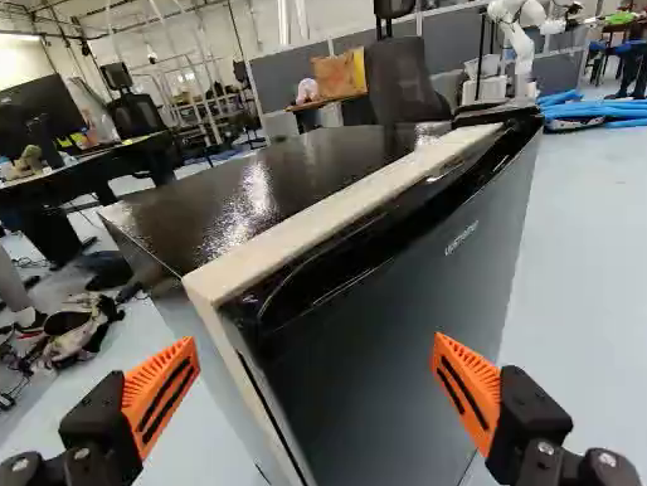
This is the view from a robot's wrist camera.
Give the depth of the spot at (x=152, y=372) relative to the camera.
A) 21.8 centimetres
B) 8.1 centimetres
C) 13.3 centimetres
C
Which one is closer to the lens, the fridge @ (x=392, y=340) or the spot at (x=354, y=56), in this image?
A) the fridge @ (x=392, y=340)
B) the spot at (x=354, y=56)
A
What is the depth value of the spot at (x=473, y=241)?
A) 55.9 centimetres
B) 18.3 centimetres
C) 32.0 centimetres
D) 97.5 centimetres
C
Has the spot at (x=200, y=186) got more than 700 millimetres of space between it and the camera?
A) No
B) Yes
A
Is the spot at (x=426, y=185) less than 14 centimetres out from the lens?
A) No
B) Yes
A
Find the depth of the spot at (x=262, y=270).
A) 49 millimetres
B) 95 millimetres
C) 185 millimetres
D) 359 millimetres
C
